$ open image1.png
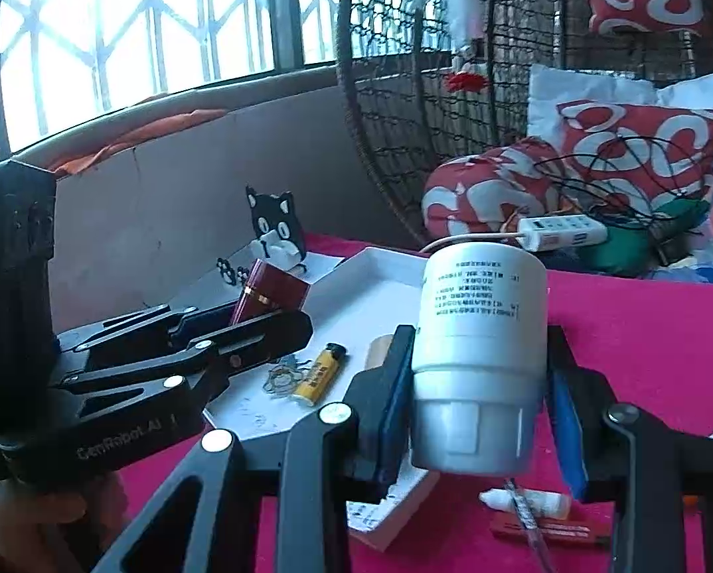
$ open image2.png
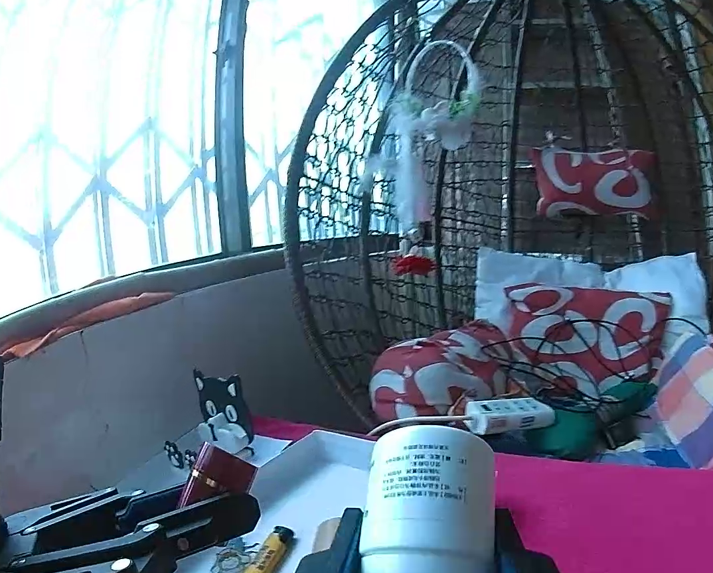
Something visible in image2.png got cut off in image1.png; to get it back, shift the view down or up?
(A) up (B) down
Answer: (A)
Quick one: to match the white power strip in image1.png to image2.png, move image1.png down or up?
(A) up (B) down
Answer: (B)
